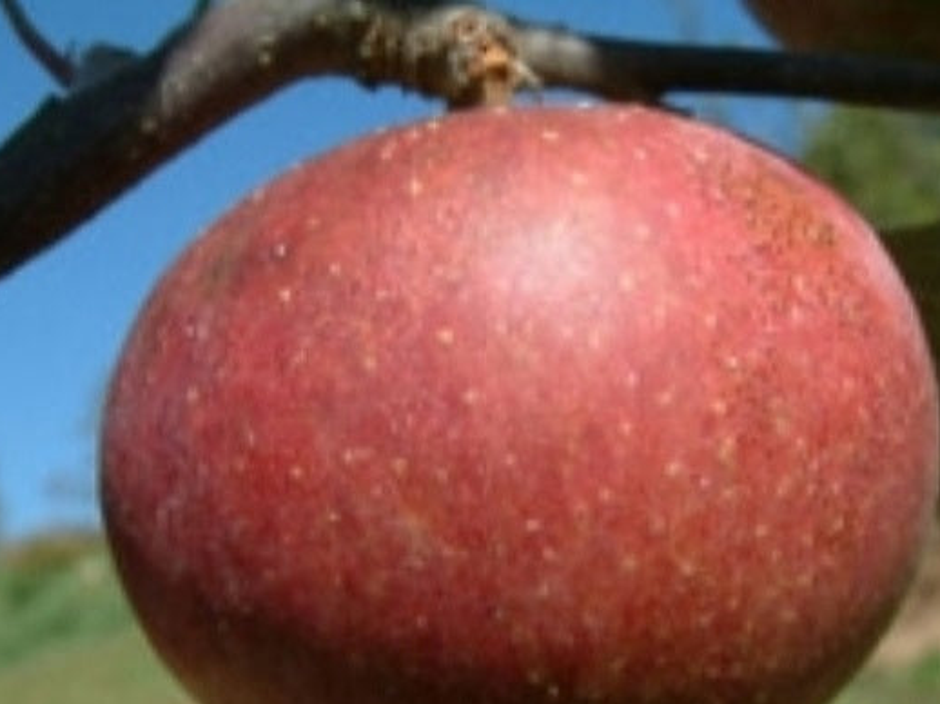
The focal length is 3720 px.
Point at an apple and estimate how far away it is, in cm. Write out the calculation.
Location: (523, 456)
Edge pixels: (109, 507), (937, 405)
Apparent span = √((937 - 109)² + (507 - 405)²) = 834 px
Real span ≈ 7.3 cm
Distance from the camera = focal length · real span / apparent span = 3720 · 7.3 / 834 = 32.6 cm
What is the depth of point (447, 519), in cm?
31.8
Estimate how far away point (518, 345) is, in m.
0.319
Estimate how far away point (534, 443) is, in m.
0.318
